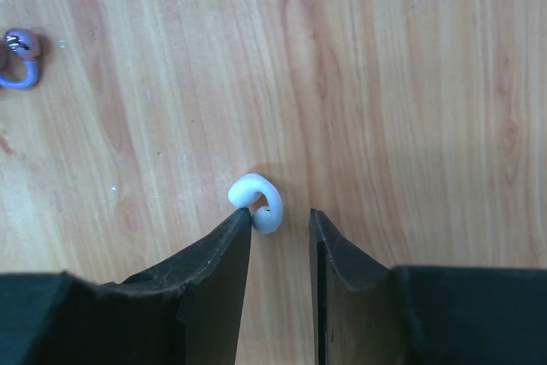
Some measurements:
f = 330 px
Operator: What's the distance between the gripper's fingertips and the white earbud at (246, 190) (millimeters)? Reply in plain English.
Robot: The gap between the jaw tips and the white earbud at (246, 190) is about 19 millimeters.
